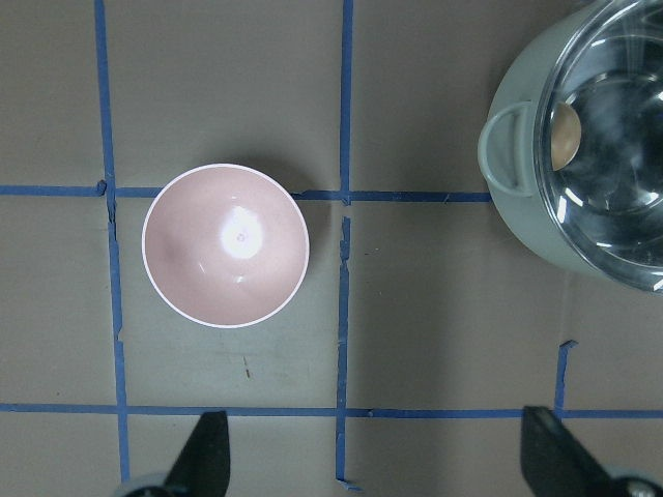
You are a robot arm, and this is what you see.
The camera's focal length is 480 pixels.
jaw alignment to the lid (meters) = right 0.235, up 0.149
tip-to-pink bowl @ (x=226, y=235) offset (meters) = left 0.122, up 0.037, forward 0.333
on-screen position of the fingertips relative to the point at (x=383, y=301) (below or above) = below
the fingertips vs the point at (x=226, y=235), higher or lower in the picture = lower
